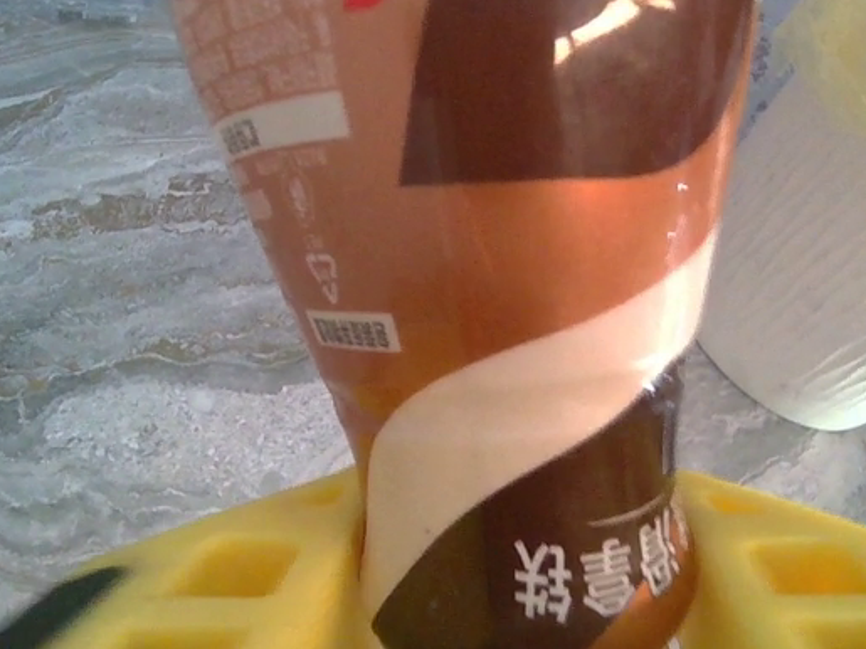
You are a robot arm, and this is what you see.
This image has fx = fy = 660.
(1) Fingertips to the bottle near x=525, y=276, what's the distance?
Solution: approx. 0.051 m
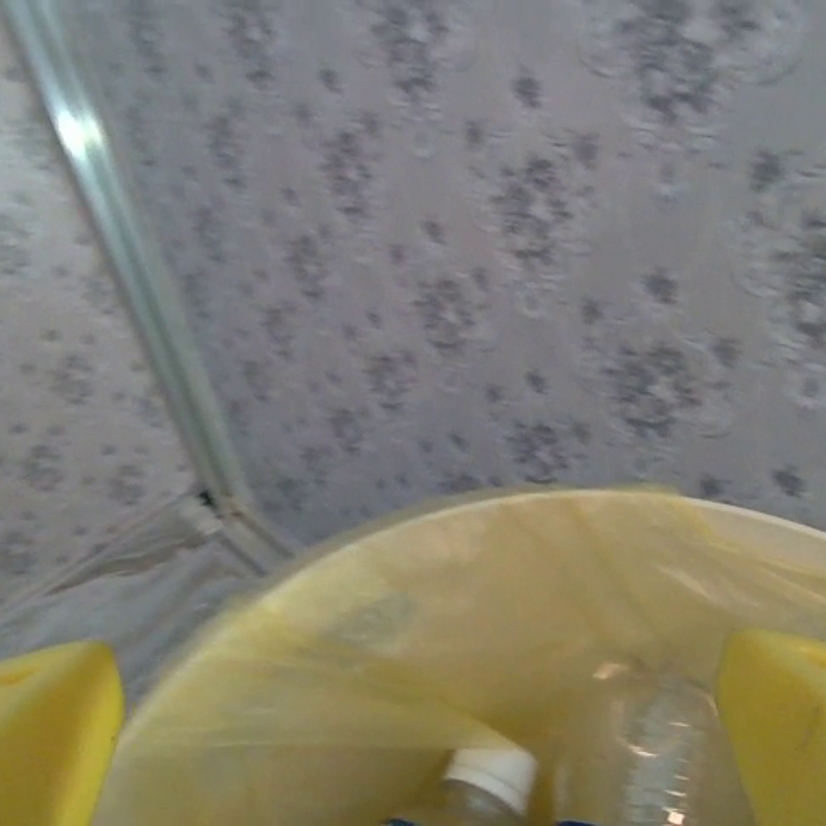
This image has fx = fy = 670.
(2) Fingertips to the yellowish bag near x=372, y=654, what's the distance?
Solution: approx. 0.142 m
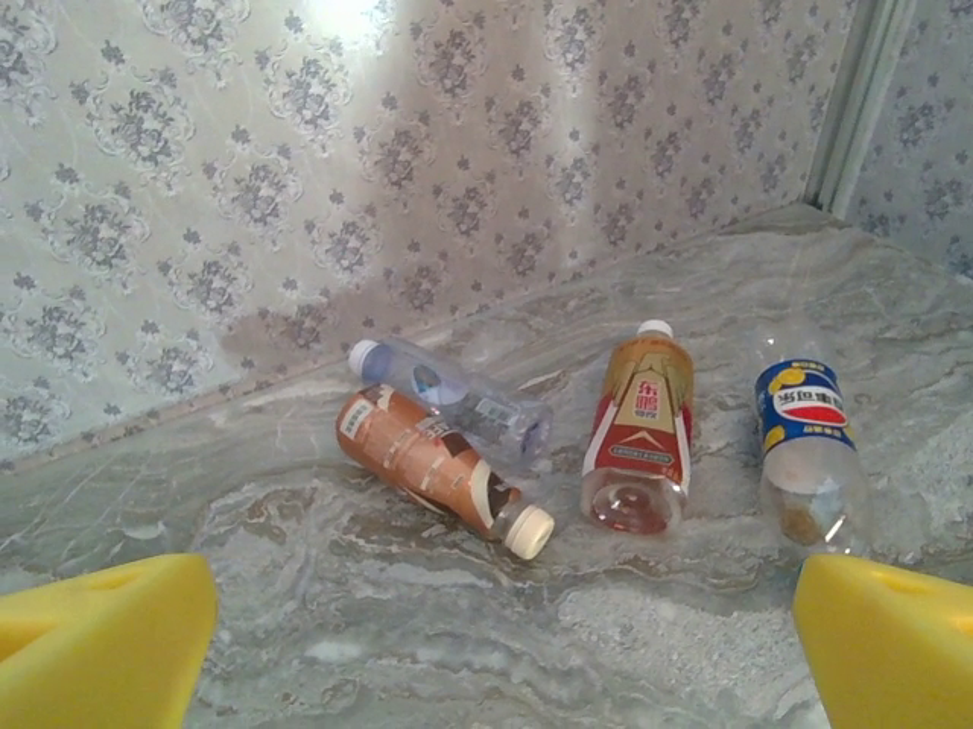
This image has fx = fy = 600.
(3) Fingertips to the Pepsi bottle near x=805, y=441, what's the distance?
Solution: approx. 0.343 m
